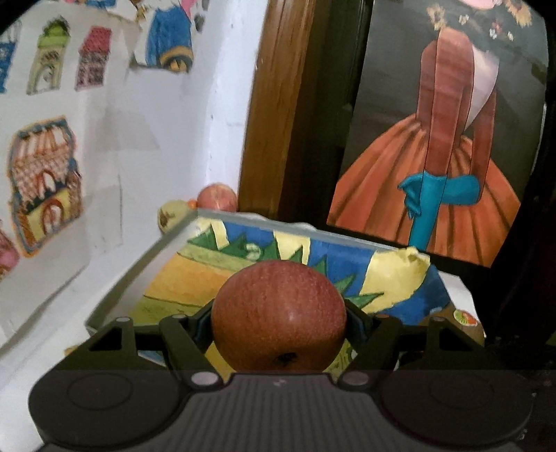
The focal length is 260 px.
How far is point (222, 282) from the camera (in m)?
0.288
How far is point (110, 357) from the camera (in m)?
0.060
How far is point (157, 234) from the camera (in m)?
0.350
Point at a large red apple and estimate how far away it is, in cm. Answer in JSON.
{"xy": [278, 314], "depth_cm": 10.1}
